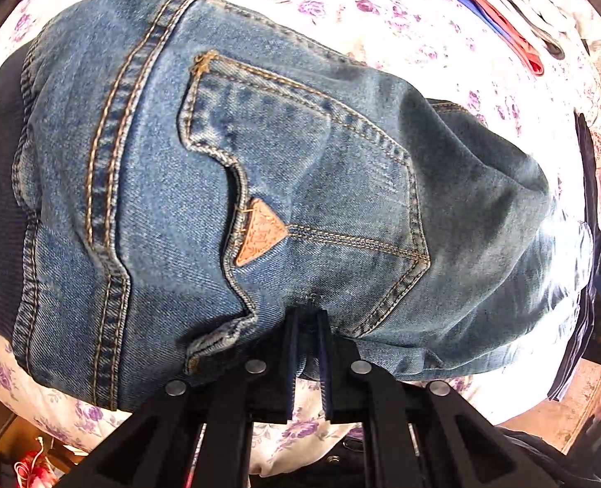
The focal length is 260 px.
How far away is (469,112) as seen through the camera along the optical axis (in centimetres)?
14.2

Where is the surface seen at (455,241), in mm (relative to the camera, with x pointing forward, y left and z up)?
(123, -86, 3)

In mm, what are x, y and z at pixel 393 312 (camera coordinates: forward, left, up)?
(115, -45, -33)

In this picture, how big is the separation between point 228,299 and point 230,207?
3.2cm

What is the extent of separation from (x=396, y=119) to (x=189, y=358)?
0.147 metres

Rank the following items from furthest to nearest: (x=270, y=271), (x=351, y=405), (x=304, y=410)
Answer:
1. (x=304, y=410)
2. (x=270, y=271)
3. (x=351, y=405)

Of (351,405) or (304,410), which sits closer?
(351,405)

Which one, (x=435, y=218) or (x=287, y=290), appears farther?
(x=435, y=218)

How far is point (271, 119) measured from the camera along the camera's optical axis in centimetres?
8.8

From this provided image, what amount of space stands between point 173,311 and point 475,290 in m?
0.153

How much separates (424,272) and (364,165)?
0.200 ft

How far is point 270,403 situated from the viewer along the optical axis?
0.192ft

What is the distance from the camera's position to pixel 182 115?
74mm

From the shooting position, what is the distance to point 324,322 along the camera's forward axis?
0.096 m

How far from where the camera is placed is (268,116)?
0.087 metres

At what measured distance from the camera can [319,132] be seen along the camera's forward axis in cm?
9.5

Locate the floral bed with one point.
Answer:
(410, 38)

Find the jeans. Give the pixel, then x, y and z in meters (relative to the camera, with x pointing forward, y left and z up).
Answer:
[265,170], at (0.091, 0.013, 0.027)

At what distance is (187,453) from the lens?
0.145ft
